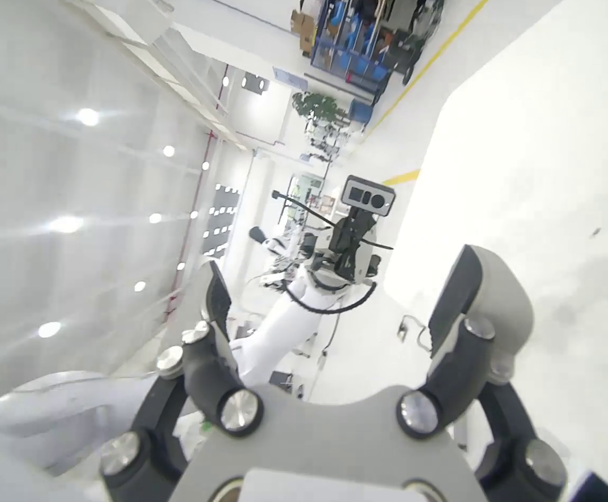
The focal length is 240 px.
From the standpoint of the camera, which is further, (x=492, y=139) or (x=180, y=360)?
(x=492, y=139)

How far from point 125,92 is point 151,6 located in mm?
1651

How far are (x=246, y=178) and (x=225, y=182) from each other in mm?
655

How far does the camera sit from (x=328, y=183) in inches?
258.81

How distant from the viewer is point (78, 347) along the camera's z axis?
522.8 cm

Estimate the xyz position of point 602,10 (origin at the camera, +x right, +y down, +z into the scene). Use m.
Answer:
(0.391, -0.315, 0.246)

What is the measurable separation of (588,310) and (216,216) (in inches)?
317.13

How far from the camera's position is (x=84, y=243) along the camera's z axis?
4860mm

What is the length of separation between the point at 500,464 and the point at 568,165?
377 millimetres

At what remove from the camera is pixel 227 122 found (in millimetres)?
6593

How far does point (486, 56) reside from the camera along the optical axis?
1529mm

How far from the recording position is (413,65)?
9.729 ft

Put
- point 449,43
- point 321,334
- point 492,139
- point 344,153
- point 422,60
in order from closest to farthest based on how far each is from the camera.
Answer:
1. point 492,139
2. point 449,43
3. point 422,60
4. point 321,334
5. point 344,153

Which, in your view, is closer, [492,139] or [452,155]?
[492,139]

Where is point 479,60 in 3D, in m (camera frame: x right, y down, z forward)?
(1.341, -1.454, 1.600)

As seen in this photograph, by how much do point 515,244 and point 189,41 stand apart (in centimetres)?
605.9

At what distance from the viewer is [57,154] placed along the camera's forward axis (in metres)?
4.130

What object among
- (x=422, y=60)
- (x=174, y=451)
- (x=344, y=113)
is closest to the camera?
(x=174, y=451)

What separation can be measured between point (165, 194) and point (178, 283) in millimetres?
2779

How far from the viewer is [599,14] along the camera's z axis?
25.0 cm

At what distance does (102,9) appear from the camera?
12.059ft

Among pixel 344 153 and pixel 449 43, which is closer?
pixel 449 43

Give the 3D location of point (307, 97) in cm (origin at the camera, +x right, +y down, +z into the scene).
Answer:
(11.5, -318.9, 482.0)
